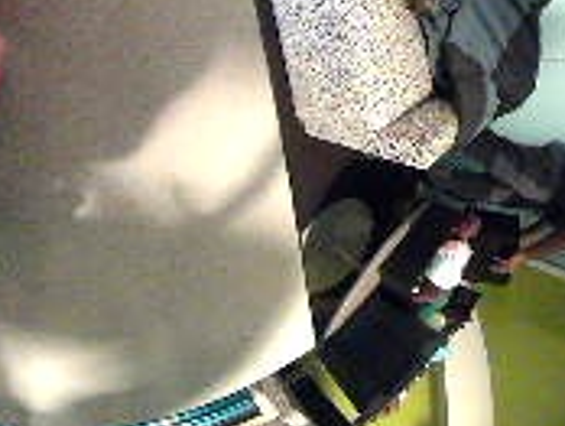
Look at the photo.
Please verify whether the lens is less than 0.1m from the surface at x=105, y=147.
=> yes
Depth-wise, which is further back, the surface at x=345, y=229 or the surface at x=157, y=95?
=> surface at x=345, y=229
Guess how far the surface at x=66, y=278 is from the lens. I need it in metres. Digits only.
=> 0.078
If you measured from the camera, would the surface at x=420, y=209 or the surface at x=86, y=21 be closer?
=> surface at x=86, y=21
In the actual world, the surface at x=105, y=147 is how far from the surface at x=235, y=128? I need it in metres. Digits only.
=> 0.049
